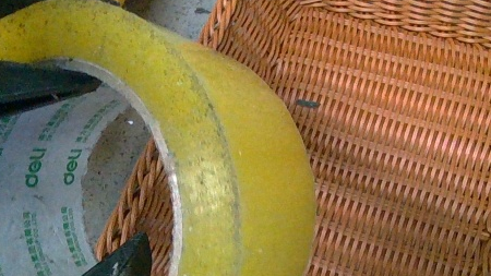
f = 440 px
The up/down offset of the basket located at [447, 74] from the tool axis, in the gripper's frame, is 40 millimetres down.
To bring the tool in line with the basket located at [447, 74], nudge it right.
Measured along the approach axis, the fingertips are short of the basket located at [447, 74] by 216 millimetres.
